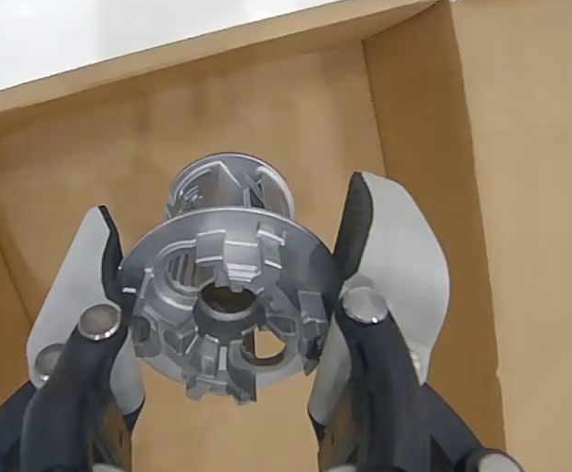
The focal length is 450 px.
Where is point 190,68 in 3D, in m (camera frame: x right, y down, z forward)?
(-0.038, -0.061, 0.161)

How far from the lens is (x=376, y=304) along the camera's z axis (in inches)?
3.58

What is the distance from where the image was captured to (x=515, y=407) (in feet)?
0.724

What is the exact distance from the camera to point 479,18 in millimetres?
161

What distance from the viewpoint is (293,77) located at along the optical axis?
8.52 inches

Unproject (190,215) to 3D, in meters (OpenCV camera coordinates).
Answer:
(-0.024, -0.004, 0.105)

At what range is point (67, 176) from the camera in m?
0.201

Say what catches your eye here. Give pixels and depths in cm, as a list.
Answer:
- grey cast metal hub (230, 293): 11.5 cm

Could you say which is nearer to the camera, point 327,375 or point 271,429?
point 327,375

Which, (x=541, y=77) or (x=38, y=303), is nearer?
(x=541, y=77)

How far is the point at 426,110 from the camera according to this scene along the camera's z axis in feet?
0.633

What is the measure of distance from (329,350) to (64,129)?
0.168 m

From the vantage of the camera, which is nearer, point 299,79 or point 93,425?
point 93,425

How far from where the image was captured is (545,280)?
20.3cm

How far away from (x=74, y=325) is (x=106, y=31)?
0.161 meters

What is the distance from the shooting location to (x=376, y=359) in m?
0.083

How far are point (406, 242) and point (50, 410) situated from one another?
7.6cm

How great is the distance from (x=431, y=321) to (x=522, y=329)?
138 millimetres
